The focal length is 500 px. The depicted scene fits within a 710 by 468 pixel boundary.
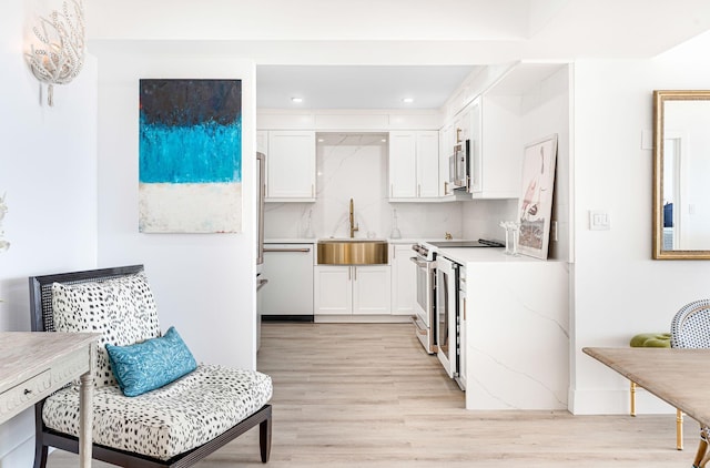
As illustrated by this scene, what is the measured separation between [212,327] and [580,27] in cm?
269

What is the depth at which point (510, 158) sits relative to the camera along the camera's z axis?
3.88m

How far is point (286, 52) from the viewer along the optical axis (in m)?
2.95

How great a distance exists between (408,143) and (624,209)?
3060 mm

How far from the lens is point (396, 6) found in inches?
110

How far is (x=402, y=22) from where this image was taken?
280 cm

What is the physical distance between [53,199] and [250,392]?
1432 millimetres

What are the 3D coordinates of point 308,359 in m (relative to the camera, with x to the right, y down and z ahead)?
(-0.39, 1.08, 4.25)

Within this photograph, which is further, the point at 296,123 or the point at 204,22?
the point at 296,123

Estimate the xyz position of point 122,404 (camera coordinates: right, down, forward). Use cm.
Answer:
(-96, 70, 206)

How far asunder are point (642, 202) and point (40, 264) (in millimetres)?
3393

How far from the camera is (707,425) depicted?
1.09 meters

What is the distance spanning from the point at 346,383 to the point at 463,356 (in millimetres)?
888

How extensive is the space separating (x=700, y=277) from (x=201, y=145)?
3.16m

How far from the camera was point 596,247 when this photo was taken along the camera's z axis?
10.0 feet

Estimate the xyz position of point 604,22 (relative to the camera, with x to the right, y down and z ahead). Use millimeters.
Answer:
(1249, -1060, 2498)

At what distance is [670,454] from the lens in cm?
253

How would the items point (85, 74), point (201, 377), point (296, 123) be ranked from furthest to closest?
1. point (296, 123)
2. point (85, 74)
3. point (201, 377)

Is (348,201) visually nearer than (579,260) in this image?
No

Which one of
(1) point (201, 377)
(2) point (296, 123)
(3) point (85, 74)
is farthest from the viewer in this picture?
(2) point (296, 123)

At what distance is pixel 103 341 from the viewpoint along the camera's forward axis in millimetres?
2268

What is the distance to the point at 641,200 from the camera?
306cm
